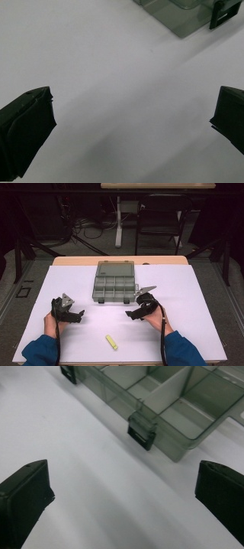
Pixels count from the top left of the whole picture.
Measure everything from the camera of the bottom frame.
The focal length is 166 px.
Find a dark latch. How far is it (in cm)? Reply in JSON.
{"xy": [142, 432], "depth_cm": 13.4}
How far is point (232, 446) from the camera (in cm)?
14.9
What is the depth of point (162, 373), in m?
0.175
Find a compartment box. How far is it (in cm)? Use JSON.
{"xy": [176, 400], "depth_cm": 17.3}
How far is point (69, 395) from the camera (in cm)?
19.3
